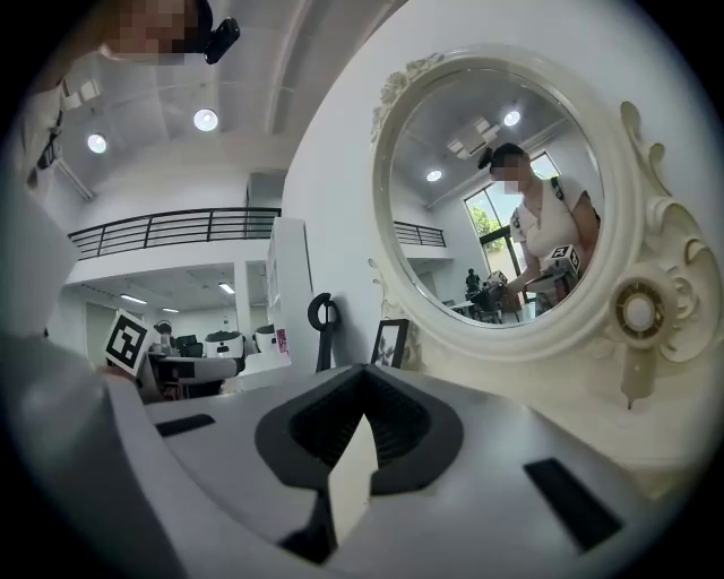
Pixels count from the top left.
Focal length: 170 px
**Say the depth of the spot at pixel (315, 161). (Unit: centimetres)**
Approx. 106.2 centimetres

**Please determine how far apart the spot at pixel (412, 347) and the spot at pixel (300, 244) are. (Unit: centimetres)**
Approx. 125.6 centimetres

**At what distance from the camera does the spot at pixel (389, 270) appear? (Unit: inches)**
Approx. 17.0 inches

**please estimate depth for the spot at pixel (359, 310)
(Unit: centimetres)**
Approx. 68.3 centimetres

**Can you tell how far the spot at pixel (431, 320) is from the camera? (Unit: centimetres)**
Approx. 33.0 centimetres

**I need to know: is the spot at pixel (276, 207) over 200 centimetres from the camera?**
Yes

